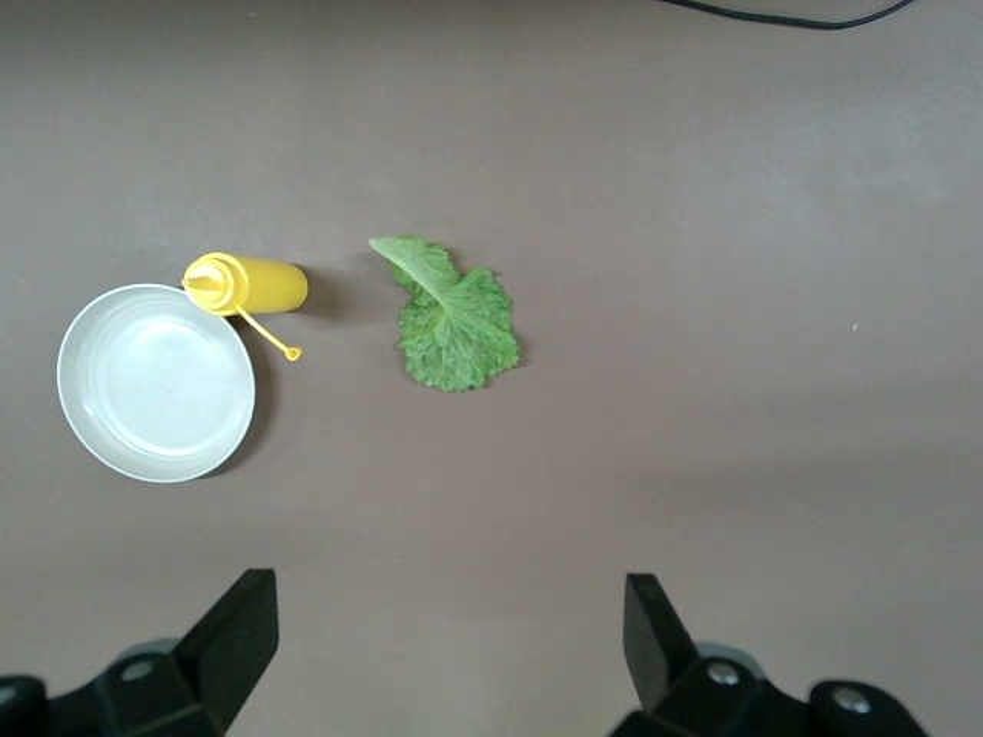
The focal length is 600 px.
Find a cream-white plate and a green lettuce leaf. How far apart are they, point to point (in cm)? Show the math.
Cream-white plate: at (155, 372), depth ~ 59.5 cm
Green lettuce leaf: at (455, 318), depth ~ 56.4 cm
Offset across the image ~ 30.8 cm
Depth offset = 59.5 - 56.4 = 3.1 cm
Distance = sqrt(offset across the image**2 + depth offset**2) = sqrt(30.8**2 + 3.1**2) = 31.0 cm
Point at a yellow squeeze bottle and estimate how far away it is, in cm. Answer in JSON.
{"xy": [223, 283], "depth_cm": 43.6}
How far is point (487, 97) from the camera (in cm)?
55.2
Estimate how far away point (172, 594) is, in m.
0.636
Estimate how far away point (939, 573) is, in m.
0.598
